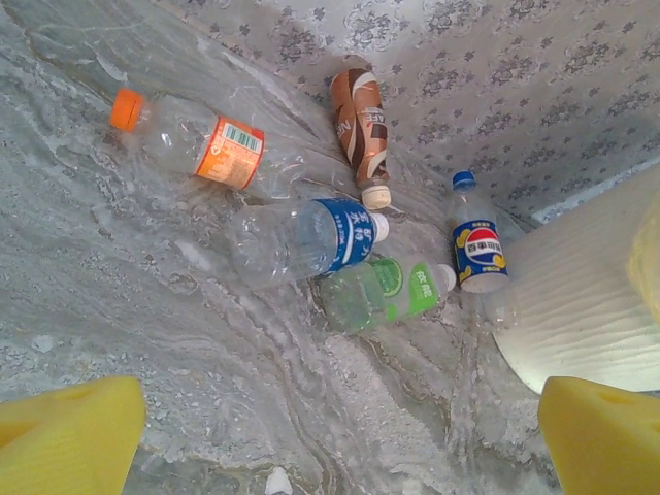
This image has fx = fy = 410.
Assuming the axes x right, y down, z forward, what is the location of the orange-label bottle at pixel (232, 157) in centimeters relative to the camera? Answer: (-8.0, -7.1, 31.7)
